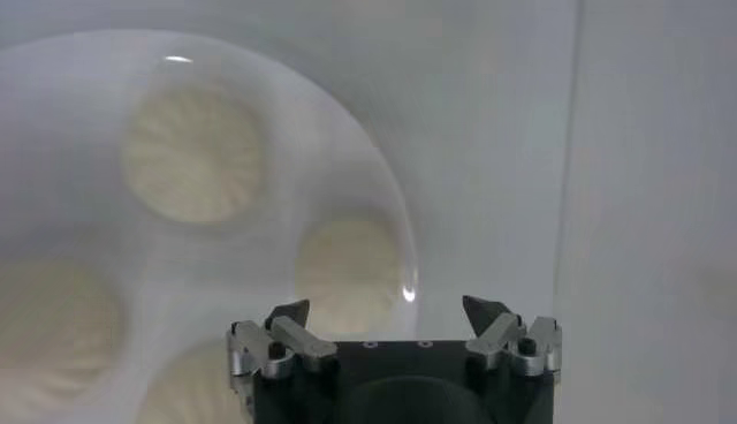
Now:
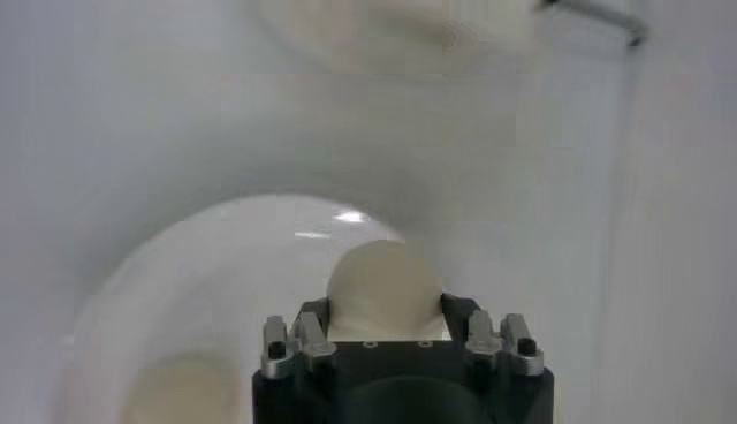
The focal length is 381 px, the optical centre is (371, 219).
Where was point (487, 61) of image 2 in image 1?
out of view
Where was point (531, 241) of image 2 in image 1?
[449, 141]
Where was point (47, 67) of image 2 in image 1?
out of view
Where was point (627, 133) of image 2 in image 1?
[534, 45]
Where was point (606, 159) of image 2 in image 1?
[516, 68]
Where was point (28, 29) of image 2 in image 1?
out of view
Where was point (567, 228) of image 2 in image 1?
[482, 132]
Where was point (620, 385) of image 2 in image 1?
[534, 294]
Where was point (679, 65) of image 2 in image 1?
out of view
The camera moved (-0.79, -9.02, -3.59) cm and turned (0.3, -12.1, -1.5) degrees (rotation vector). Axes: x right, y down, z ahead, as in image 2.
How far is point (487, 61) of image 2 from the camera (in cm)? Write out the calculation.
In image 1: out of view, so can't triangulate
Estimated depth ~ 35.2 cm
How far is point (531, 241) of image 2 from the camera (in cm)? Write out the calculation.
In image 1: (449, 141)
Lens distortion: small
Corrected for the turn = (449, 141) rotated by (-0.3, 12.1, 1.5) degrees = (540, 141)
Parallax in y = 141 - 241 = -100 px
Pixels from centre = 141 - 219 = -78 px
Depth = (focal length * move down - pixels from centre * move ahead) / parallax = (381 * (-9.02) - (-78) * (-3.59)) / (-100) = (-3436.62 - 280.02) / (-100) = -3716.64 / (-100) = 37.2 cm
